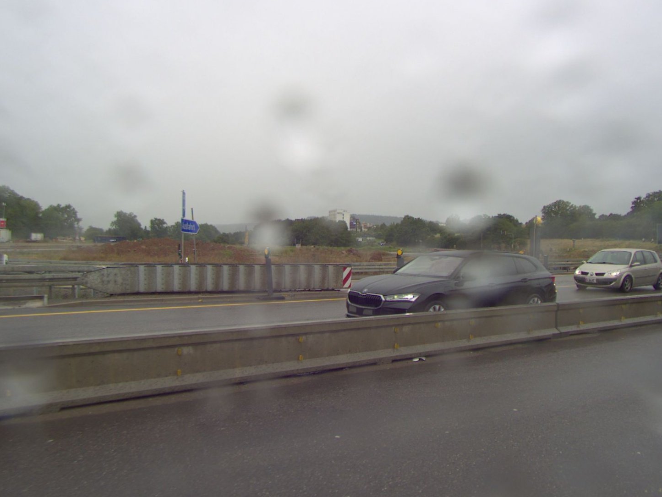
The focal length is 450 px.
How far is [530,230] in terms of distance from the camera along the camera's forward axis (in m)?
21.5

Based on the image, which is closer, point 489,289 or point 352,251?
point 489,289

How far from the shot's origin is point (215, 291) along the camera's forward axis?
12771 millimetres

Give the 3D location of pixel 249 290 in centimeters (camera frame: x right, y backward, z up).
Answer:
(-244, -1338, -122)

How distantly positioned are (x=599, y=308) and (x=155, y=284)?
1134 cm

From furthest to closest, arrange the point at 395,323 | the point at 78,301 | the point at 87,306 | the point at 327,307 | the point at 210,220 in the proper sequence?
1. the point at 210,220
2. the point at 327,307
3. the point at 78,301
4. the point at 87,306
5. the point at 395,323

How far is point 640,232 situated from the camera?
31.4 ft

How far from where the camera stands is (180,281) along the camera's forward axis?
13.6m

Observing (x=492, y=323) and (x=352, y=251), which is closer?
(x=492, y=323)

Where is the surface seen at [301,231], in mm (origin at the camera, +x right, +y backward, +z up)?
(-1064, -15754, 579)

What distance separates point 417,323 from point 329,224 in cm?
946

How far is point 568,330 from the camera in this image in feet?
28.2

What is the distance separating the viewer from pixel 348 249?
51.9ft

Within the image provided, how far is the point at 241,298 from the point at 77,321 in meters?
6.49

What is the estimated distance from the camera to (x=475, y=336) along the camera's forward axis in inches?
281

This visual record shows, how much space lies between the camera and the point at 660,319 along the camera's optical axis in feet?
34.0

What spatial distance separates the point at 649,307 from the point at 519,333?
178 inches

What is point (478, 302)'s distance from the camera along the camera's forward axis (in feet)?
23.8

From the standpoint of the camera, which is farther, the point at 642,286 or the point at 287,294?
the point at 287,294

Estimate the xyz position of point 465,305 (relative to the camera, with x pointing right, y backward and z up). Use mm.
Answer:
(2023, -7018, -831)

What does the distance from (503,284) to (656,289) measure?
14.3 ft

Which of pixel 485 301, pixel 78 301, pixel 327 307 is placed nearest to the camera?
pixel 485 301

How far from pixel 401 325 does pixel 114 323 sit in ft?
17.5
